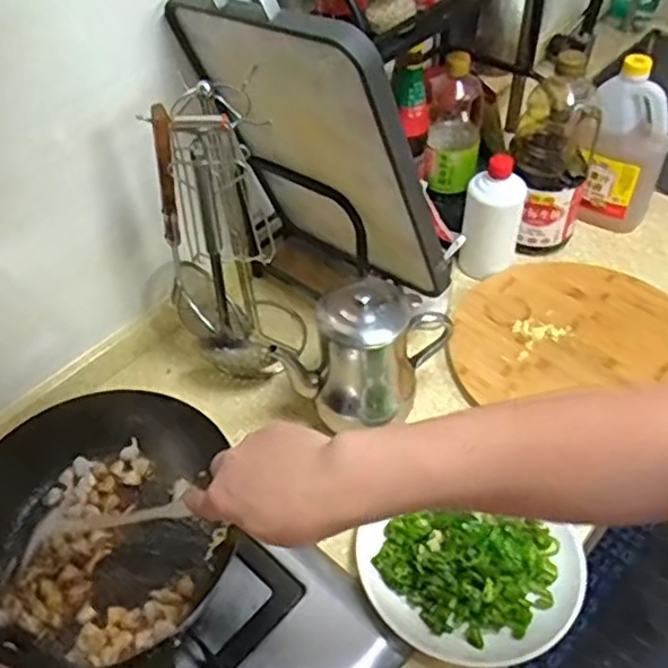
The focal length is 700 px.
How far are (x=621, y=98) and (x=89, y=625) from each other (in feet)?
3.070

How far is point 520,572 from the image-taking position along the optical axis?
0.712m

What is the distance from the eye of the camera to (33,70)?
0.744 metres

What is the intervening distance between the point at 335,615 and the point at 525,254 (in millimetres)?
594

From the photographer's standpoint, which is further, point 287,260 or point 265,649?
point 287,260

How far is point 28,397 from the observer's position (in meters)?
0.844

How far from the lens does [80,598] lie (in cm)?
66.5

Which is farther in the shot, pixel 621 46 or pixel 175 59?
pixel 621 46

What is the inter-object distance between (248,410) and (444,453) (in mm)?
476

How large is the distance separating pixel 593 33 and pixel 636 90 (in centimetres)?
51.4

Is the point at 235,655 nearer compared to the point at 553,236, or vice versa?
the point at 235,655

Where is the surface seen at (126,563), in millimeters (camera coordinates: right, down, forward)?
(-205, 226, 691)

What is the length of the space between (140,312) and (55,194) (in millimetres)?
187

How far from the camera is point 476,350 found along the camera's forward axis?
922 mm

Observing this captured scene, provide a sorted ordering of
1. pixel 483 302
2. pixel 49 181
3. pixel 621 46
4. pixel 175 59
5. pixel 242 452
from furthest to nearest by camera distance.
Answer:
pixel 621 46
pixel 483 302
pixel 49 181
pixel 175 59
pixel 242 452

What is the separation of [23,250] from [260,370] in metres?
0.349

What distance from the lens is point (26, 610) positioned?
64.5 cm

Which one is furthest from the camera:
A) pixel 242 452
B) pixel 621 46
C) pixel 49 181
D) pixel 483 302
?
pixel 621 46

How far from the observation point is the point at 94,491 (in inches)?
28.70

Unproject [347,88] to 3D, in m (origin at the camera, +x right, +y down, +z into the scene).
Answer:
(0.012, -0.219, 0.623)

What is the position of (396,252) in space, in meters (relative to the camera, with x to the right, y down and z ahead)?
(0.073, -0.097, 0.840)

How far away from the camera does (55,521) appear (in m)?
0.689

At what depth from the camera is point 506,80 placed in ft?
3.968
